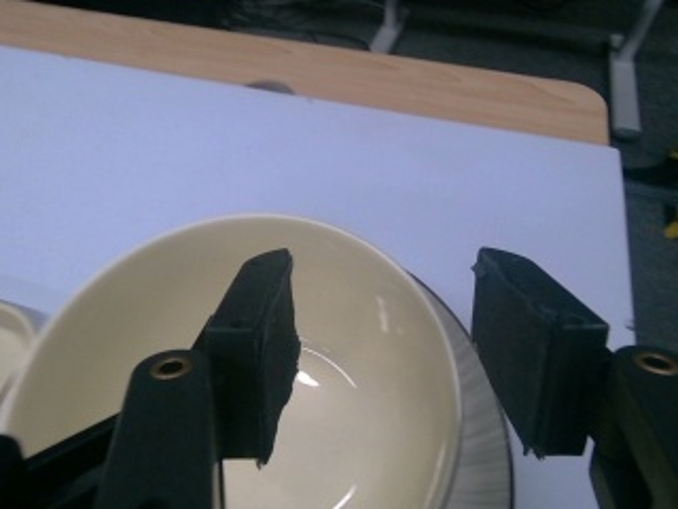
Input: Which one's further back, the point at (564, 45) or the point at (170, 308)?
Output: the point at (564, 45)
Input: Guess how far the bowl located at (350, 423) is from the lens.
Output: approximately 18.0 cm
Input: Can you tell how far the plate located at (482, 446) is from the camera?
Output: approximately 15.7 cm
